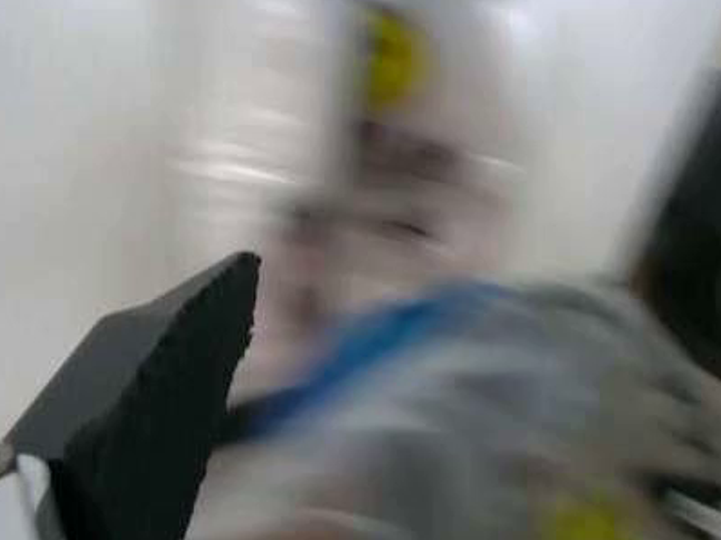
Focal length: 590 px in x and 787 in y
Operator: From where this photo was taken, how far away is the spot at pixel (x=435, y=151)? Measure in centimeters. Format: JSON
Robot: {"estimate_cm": 48.7}
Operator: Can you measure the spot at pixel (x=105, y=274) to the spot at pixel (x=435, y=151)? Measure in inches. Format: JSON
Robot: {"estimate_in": 10.7}
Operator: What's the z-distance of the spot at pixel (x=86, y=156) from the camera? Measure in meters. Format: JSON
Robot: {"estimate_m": 0.428}
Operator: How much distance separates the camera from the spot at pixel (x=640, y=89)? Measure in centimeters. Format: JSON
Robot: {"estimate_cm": 66.7}
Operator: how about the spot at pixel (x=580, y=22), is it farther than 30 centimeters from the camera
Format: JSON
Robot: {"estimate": true}
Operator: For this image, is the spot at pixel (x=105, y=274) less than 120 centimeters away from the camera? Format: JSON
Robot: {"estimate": true}
